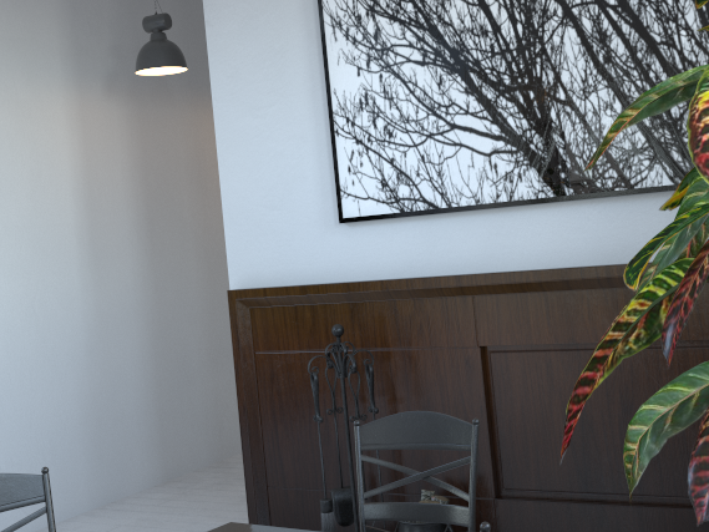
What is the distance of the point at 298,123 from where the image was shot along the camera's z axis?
5223mm

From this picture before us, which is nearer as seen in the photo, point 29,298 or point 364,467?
point 364,467

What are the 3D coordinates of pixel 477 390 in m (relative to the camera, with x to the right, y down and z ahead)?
(0.53, 0.53, 4.83)

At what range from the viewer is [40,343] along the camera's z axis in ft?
20.1

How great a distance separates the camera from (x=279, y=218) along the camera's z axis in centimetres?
532

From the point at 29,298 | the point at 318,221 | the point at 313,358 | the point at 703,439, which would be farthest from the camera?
the point at 29,298

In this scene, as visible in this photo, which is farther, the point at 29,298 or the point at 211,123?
the point at 211,123

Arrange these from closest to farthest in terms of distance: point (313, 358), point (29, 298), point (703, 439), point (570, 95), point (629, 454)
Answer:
point (703, 439) < point (629, 454) < point (570, 95) < point (313, 358) < point (29, 298)

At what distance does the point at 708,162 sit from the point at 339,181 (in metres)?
2.78

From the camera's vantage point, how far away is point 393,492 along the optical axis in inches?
200

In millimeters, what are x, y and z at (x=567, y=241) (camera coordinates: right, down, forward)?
(881, -106, 4603)

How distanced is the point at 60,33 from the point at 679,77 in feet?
14.5

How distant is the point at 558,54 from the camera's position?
4517mm

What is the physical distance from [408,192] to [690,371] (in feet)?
6.19

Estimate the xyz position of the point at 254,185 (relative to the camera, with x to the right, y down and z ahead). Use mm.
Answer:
(-488, -397, 5377)

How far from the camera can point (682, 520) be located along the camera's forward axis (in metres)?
4.43

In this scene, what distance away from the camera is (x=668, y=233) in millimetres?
3074

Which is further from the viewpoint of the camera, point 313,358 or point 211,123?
point 211,123

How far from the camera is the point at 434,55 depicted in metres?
4.80

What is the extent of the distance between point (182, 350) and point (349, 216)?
2482 mm

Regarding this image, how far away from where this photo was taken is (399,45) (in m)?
4.88

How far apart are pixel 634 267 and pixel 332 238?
232 centimetres

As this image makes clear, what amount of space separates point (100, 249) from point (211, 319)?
1136mm
